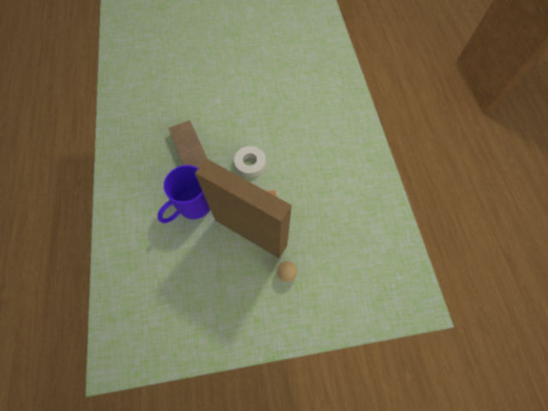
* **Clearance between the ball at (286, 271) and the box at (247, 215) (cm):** 1.4
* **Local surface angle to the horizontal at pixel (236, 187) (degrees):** 0
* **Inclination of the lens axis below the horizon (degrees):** 66
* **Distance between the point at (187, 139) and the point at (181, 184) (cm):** 12.1
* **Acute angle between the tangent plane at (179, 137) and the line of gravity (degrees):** 90
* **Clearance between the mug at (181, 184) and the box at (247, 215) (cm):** 1.9
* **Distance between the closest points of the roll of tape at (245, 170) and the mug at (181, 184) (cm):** 7.9
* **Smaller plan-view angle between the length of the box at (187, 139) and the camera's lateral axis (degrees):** 65
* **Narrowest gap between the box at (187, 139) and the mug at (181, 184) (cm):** 2.4
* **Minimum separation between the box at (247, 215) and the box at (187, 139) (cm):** 10.1
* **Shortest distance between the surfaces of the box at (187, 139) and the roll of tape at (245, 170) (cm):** 5.3
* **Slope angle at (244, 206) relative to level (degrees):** 90
